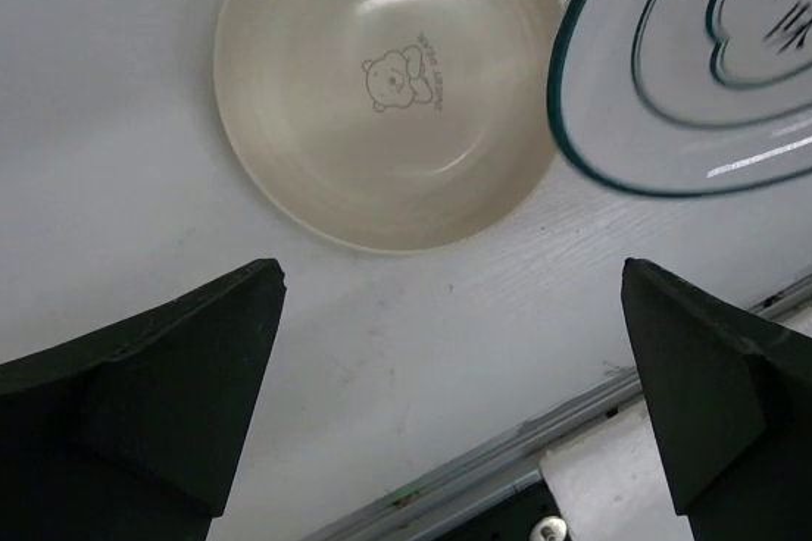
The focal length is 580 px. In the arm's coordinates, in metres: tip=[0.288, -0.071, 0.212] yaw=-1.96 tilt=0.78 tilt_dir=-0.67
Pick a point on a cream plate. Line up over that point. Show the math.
Cream plate: pixel (389, 21)
Going straight down, the gripper lands at: (372, 191)
Error right in the image ≈ 0.012 m
Error up in the image ≈ 0.096 m
Image right, in the arm's axes = (cos(yaw), sin(yaw)) = (cos(-1.96), sin(-1.96)) = (-0.379, -0.925)
Image up, in the arm's axes = (-sin(yaw), cos(yaw)) = (0.925, -0.379)
Move = error right × image right + error up × image up = 0.012 × (-0.379, -0.925) + 0.096 × (0.925, -0.379) = (0.084, -0.047) m
New position = tip + move = (0.288, -0.071) + (0.084, -0.047) = (0.372, -0.118) m
Distance to move = √(0.084² + (-0.047)²) = 0.096 m
Lined up before the move (within 0.02 m)? 0.096 ≥ 0.02, so no
